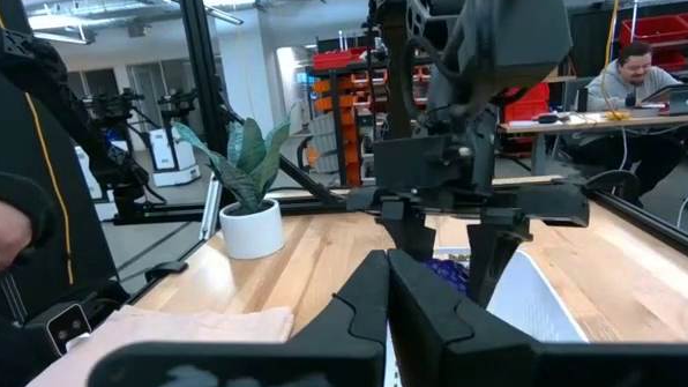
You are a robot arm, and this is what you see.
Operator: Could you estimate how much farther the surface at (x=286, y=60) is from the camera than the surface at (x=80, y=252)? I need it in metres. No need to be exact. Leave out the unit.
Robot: 2.4
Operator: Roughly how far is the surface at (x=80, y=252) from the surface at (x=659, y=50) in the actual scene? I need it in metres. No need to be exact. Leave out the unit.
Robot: 4.9
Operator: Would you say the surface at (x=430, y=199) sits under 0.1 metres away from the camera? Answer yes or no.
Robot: no
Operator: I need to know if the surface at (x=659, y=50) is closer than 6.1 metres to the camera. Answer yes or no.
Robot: yes
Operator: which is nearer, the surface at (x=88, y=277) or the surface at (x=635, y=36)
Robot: surface at (x=88, y=277)
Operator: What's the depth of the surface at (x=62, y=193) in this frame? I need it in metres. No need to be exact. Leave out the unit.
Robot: 2.1
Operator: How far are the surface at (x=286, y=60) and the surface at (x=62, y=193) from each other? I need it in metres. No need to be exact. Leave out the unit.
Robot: 3.1
